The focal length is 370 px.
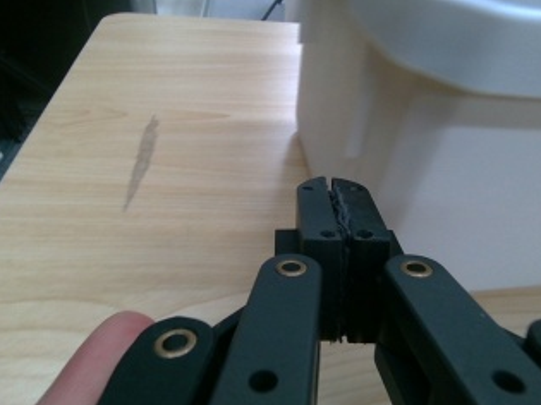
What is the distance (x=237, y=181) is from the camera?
23.1 cm

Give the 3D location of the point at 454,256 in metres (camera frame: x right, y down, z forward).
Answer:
(0.083, 0.024, 0.163)

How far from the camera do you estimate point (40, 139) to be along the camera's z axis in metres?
0.244

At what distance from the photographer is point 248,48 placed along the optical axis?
0.364 meters

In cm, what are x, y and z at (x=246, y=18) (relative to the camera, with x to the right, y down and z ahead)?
(-13.2, -103.9, 210.6)

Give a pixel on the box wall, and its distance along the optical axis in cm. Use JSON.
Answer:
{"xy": [512, 179], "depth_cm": 11.9}

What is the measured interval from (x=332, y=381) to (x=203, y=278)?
0.245ft

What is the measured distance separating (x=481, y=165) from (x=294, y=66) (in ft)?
0.874

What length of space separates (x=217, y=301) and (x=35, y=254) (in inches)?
3.59

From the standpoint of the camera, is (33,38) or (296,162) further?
(33,38)

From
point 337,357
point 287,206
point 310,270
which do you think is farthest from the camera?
point 287,206

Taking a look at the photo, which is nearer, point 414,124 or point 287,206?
point 414,124

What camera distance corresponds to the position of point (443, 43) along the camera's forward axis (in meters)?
0.079

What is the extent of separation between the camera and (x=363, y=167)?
0.468 ft

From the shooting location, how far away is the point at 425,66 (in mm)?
83

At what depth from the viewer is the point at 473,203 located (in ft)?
0.429

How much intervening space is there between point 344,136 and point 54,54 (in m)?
1.252

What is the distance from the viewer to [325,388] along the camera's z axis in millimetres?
148
